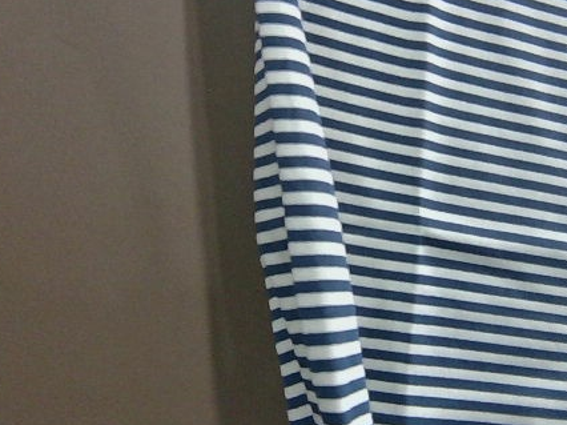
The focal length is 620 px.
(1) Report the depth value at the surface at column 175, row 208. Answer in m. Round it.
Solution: 0.18 m
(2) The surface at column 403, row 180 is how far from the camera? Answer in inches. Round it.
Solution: 8 in
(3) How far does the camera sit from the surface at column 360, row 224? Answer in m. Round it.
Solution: 0.19 m
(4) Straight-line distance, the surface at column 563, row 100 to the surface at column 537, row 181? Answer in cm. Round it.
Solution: 3 cm
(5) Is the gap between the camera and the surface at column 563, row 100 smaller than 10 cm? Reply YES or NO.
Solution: NO
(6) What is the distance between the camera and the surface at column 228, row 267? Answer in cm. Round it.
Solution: 18 cm
